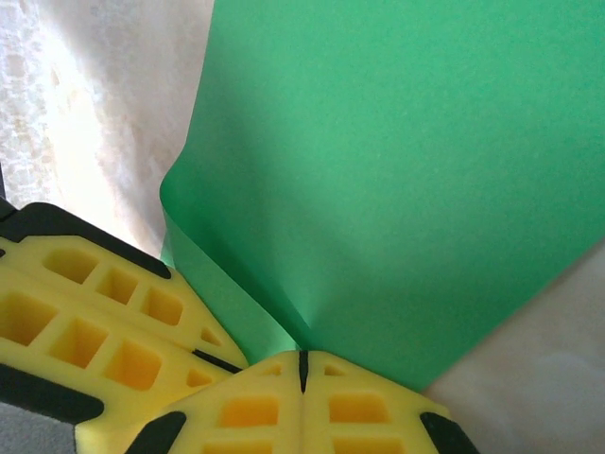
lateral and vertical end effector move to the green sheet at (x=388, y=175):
right by 2 centimeters, then up by 5 centimeters
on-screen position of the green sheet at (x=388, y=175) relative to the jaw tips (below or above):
above
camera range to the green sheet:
7 centimeters
